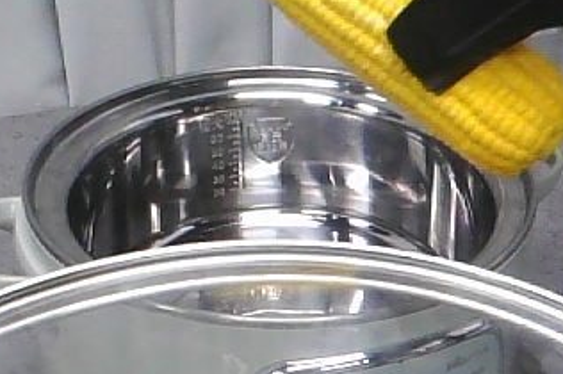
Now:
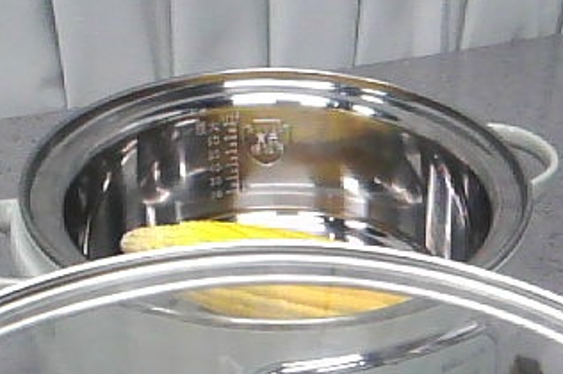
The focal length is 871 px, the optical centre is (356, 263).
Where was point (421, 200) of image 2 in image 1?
[425, 199]
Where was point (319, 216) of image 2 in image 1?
[322, 214]
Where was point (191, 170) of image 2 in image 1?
[195, 168]
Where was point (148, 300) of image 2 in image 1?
[151, 298]
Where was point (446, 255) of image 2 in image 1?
[449, 254]
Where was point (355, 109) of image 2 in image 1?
[359, 107]
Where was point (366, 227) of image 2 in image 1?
[369, 225]
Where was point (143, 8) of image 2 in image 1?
[145, 6]
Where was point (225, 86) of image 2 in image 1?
[228, 84]
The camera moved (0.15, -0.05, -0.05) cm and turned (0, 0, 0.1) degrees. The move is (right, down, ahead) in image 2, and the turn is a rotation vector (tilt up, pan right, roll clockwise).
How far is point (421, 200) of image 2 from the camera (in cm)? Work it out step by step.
In image 1: (425, 199)
Lens distortion: small
Without the rotation = (425, 199) rotated by (0, 0, -0.1) degrees = (425, 199)
Shift in x = 425 − 421 = 4 px, too small to triangulate
Depth by eye ≈ 48.3 cm
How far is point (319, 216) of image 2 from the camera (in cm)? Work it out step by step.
In image 1: (322, 214)
Lens distortion: small
Without the rotation = (322, 214) rotated by (0, 0, -0.1) degrees = (322, 214)
Shift in x = 322 − 319 = 3 px, too small to triangulate
Depth by eye ≈ 52.2 cm
